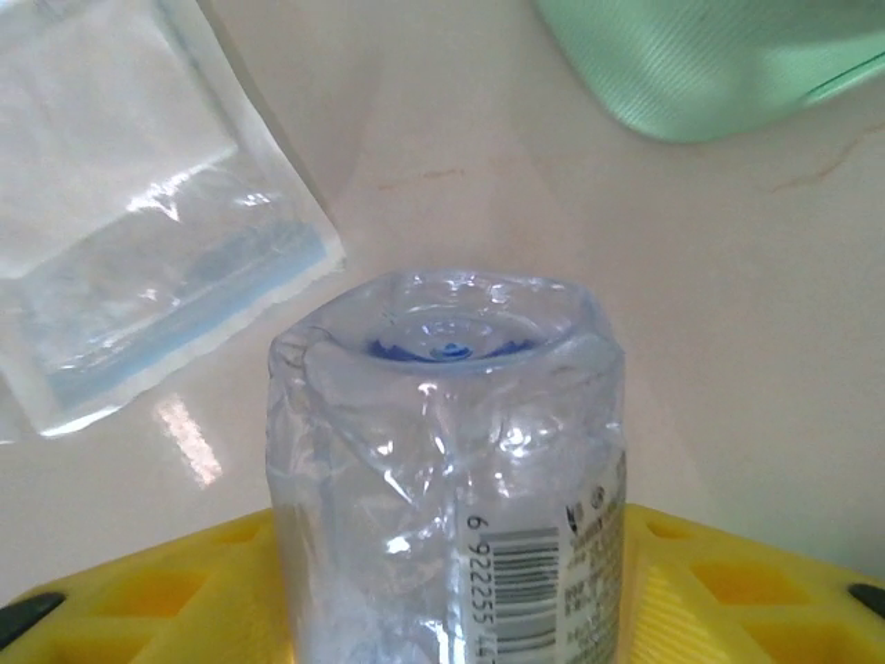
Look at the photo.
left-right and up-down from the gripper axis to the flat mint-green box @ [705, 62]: 5 cm right, then 7 cm up
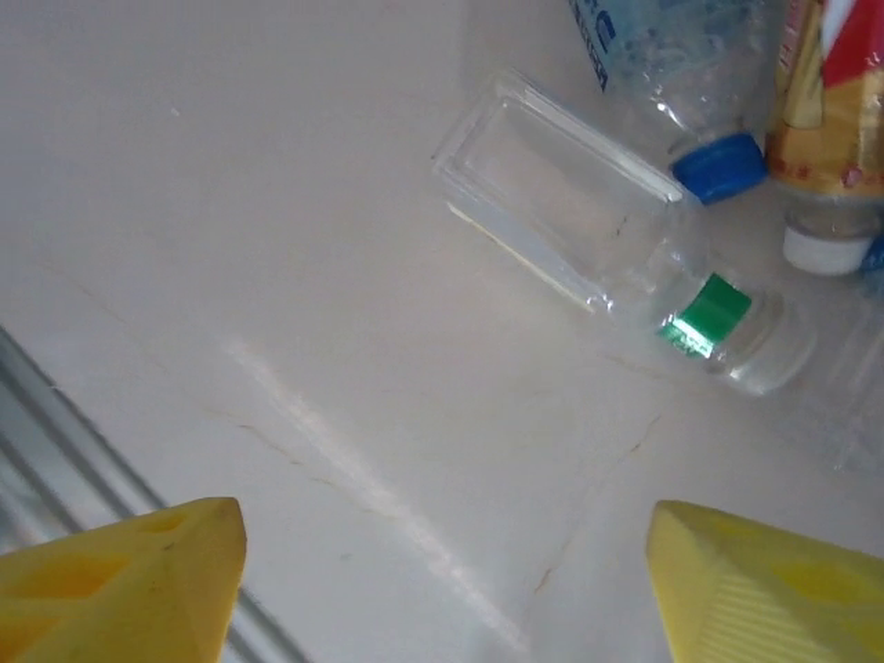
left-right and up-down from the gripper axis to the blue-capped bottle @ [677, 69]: 9 cm right, then 7 cm up
